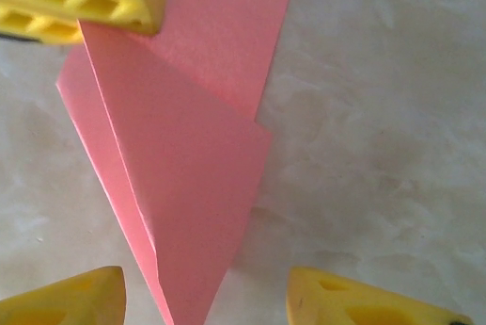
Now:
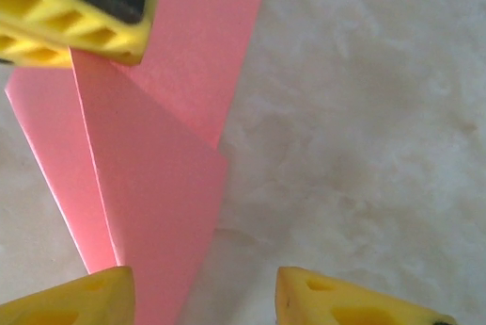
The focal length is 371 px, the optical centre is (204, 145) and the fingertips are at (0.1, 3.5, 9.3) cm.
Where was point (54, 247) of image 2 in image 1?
[92, 220]
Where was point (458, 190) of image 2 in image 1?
out of view
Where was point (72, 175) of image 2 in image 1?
[112, 153]
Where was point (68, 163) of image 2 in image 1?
[107, 142]
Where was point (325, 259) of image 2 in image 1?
[363, 242]
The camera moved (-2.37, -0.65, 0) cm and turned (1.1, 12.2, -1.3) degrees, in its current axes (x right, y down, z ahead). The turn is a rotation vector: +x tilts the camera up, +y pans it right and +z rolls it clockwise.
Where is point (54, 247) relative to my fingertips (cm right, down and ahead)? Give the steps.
Same point in image 1: (92, 220)
Lens distortion: small
Corrected for the turn = (92, 220) rotated by (-1.1, -12.2, 1.3) degrees = (-4, 231)
Shift in x = -4 - 54 = -58 px
Pixels from centre = -4 - 204 = -208 px
Depth = (focal length × move right - pixels from centre × move ahead) / shift = (371 × (-2.37) - (-208) × 0) / (-58) = (-879.27 - 0) / (-58) = -879.27 / (-58) = 15.2 cm
Right of the camera = (x - centre x) × depth / focal length = (54 - 204) × 15.2 / 371 = -6.1 cm
Down from the camera = (y - centre y) × depth / focal length = (247 - 145) × 15.2 / 371 = 4.2 cm
Offset = (right, down, depth) - fingertips = (-6.1, 4.2, 15.2) - (0.1, 3.5, 9.3) = (-6.2, 0.7, 5.9) cm
Between the fingers? no
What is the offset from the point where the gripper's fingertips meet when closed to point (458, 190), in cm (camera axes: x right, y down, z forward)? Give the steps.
Same point in image 1: out of view, so can't triangulate
Depth by eye ≈ 19.7 cm
Right of the camera ≈ 13.7 cm
Down from the camera ≈ 2.4 cm
Offset = (right, down, depth) - fingertips = (13.7, 2.4, 19.7) - (0.1, 3.5, 9.3) = (13.6, -1.1, 10.4) cm
Between the fingers? no
